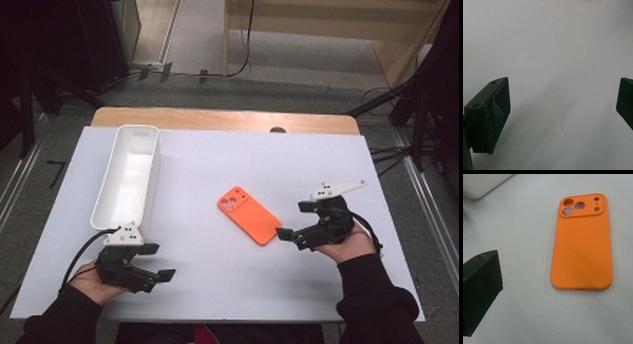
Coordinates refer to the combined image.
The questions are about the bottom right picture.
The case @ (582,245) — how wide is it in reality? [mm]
It's about 75 millimetres across.

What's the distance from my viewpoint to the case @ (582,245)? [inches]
I'd estimate 8 inches.

